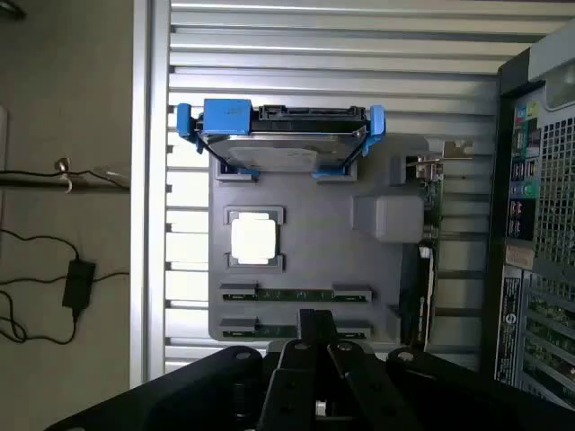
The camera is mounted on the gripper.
Would the case at 539,224 be more than 100 millimetres from the camera in this shot? True or false? true
Compute the depth of the spot at 449,47 in camera coordinates. Maybe 349 millimetres.
Please compare the spot at 85,266 and the CPU at 252,240 and say which is nearer to the camera. the CPU at 252,240
Quick check: how far is the holder at 314,255 from the spot at 85,266? It comes to 1117 millimetres.
Find the depth of the spot at 469,74. Roughly 350 millimetres from the viewpoint.
I need to know which is nearer the camera, the holder at 314,255 or the drive at 284,143. Going with the drive.
